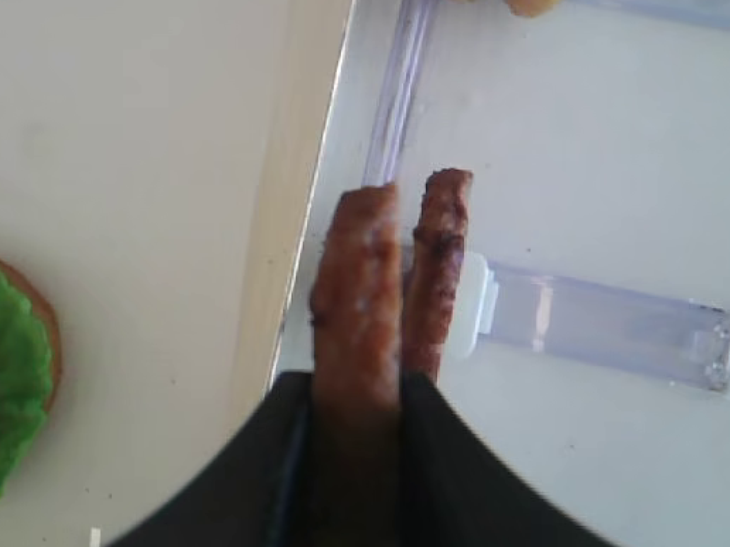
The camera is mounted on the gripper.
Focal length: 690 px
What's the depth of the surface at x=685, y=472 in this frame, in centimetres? 29.4 centimetres
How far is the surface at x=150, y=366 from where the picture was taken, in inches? 12.0 inches
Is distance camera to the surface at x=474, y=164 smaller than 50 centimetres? yes
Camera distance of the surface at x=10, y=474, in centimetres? 28.7 centimetres
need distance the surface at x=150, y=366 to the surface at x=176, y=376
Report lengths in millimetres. 12 millimetres
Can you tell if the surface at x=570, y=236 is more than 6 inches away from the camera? yes
